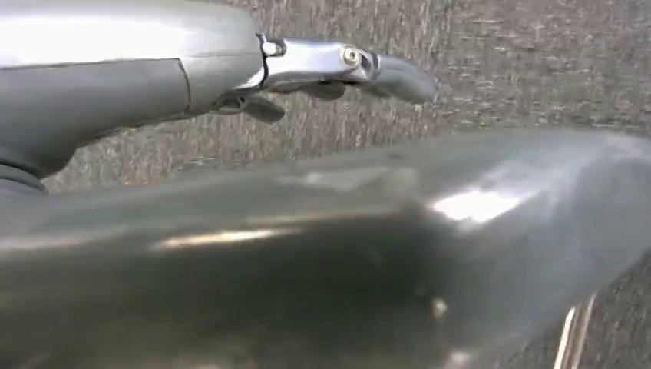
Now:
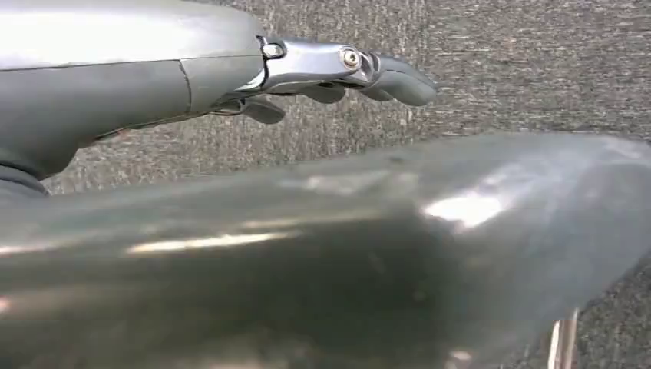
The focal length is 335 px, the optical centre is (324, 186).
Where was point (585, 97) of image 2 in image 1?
[609, 89]
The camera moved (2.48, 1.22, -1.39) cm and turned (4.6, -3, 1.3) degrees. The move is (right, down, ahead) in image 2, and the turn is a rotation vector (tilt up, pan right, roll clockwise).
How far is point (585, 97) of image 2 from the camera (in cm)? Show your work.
In image 1: (609, 89)
Lens distortion: small
Corrected for the turn = (609, 89) rotated by (-4.6, 3, -1.3) degrees = (632, 107)
Parallax in x = 632 - 585 = 47 px
Pixels from centre = 632 - 324 = 308 px
Depth = (focal length * move right - pixels from centre * move ahead) / parallax = (335 * 2.48 - 308 * (-1.39)) / 47 = (830.8 - (-428.12)) / 47 = 1258.92 / 47 = 26.8 cm
